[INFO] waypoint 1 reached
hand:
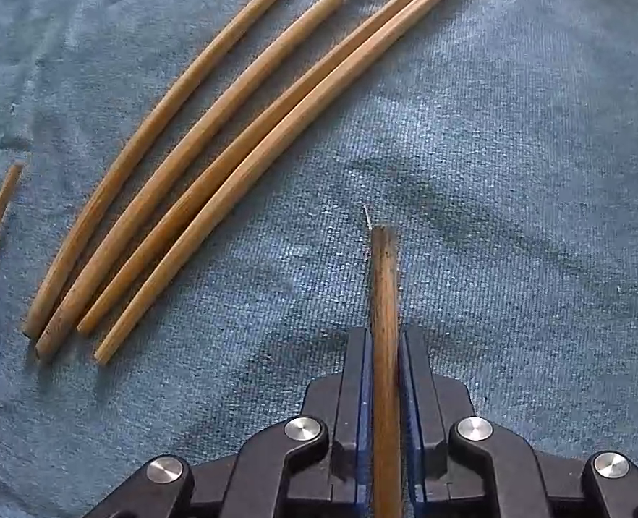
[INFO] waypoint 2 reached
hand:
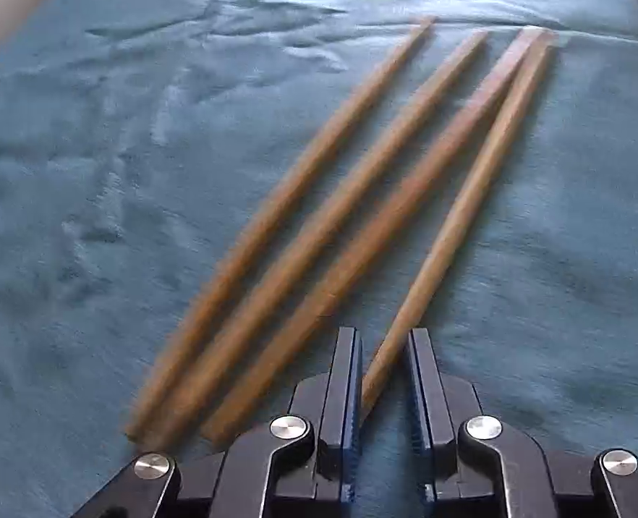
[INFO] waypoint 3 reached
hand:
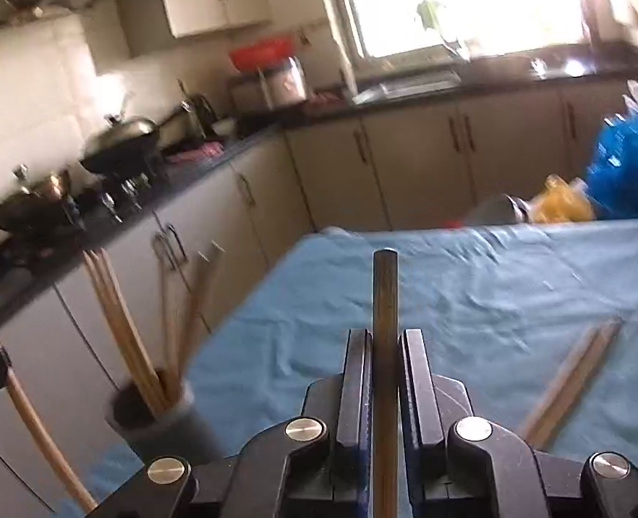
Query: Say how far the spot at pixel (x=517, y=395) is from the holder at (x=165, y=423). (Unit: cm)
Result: 30.1 centimeters
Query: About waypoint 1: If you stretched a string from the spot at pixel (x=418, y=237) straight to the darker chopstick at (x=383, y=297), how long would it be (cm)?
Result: 2.2 centimeters
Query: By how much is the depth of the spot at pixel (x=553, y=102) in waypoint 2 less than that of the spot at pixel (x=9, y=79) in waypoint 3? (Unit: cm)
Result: 104.5 centimeters
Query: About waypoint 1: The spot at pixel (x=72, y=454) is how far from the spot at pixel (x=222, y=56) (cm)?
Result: 16.0 centimeters
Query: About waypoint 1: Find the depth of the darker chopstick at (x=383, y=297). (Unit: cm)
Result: 13.2 centimeters
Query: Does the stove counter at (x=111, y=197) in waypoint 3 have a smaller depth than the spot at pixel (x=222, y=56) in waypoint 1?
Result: no
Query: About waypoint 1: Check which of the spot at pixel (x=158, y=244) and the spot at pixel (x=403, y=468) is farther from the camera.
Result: the spot at pixel (x=158, y=244)
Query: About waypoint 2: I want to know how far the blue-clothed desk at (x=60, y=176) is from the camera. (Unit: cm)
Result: 20.4 centimeters
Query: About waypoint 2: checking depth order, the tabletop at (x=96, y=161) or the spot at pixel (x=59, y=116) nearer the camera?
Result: the tabletop at (x=96, y=161)
